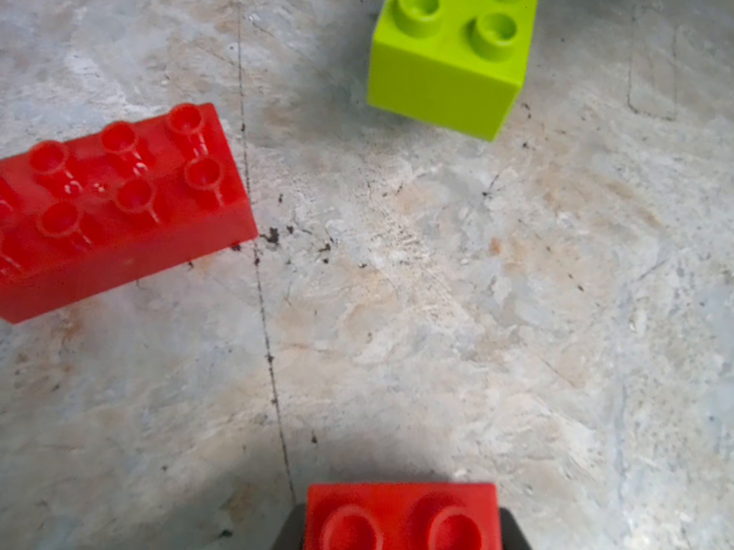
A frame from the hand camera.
Q: Can you tell me which is farther away, the long red brick seen at (96,211) or the point at (471,200)?
A: The point at (471,200).
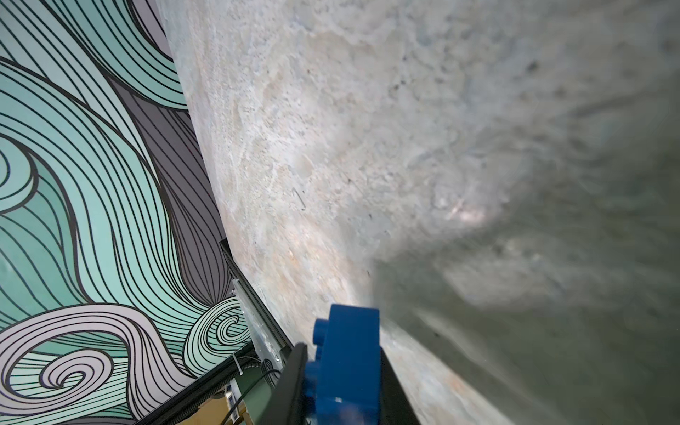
Q: Can you tell me which is farther away, the point at (69,21) or the blue lego brick seen at (352,331)?
A: The point at (69,21).
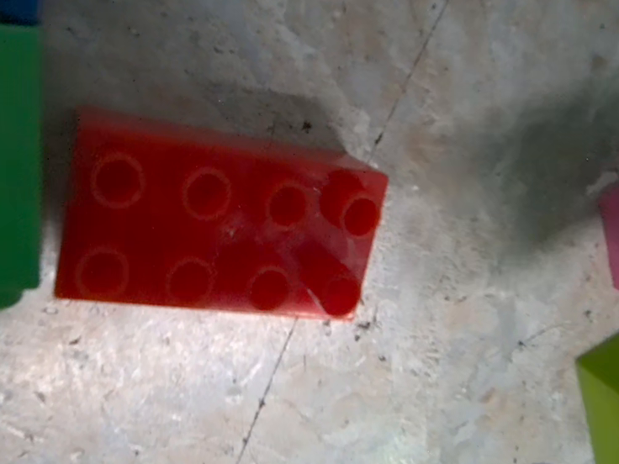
Q: Can you tell me which is farther away, the point at (484,284) or the point at (235,206)?
A: The point at (484,284).
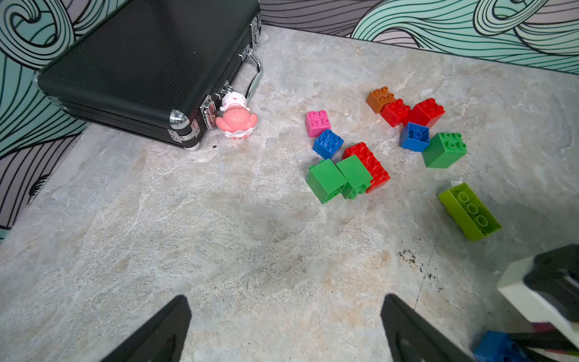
Q: Can you tell me which is farther away, the blue brick seen at (498,346) or the lime brick seen at (469,211)?
A: The lime brick.
